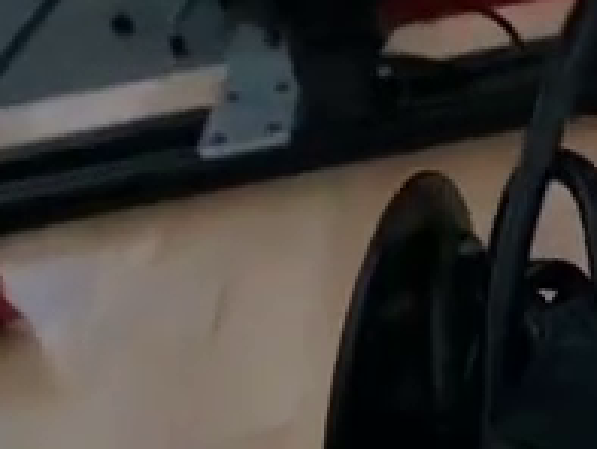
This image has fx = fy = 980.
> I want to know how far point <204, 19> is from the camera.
About 333.3 cm.
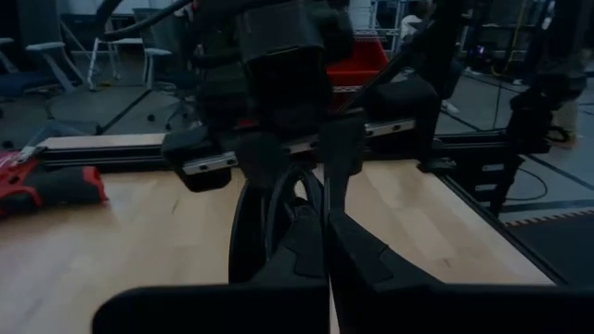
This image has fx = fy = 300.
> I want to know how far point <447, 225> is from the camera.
About 39.5 cm.
